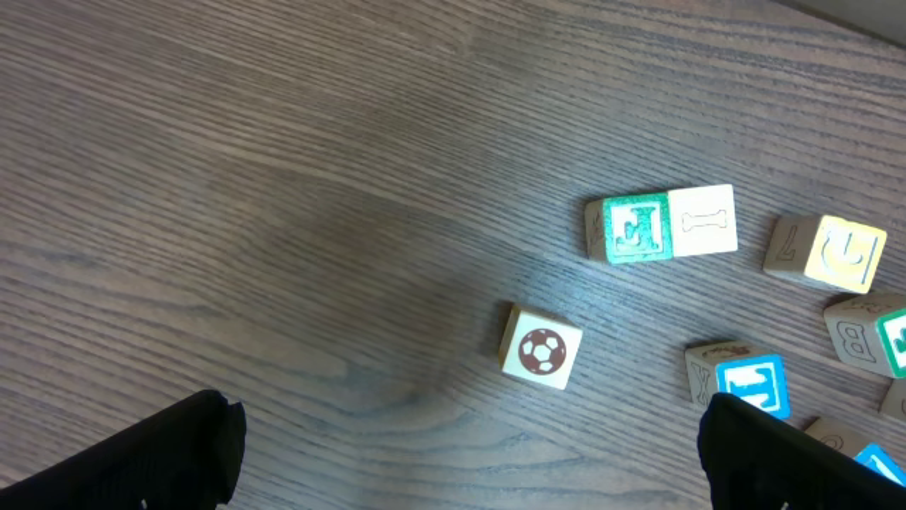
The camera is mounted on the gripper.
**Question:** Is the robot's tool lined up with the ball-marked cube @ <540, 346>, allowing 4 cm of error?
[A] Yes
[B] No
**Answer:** [B]

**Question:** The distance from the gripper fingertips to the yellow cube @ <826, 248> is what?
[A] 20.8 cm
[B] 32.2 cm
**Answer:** [A]

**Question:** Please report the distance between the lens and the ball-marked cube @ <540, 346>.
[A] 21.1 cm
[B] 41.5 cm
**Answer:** [A]

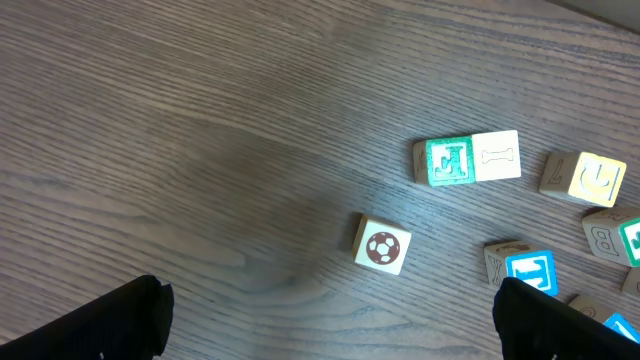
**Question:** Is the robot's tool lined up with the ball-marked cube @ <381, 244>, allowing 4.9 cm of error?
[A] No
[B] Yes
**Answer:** [A]

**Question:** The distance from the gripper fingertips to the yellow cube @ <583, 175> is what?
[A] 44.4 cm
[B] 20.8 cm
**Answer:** [B]

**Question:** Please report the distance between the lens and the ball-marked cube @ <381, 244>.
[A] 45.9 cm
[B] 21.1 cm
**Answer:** [B]

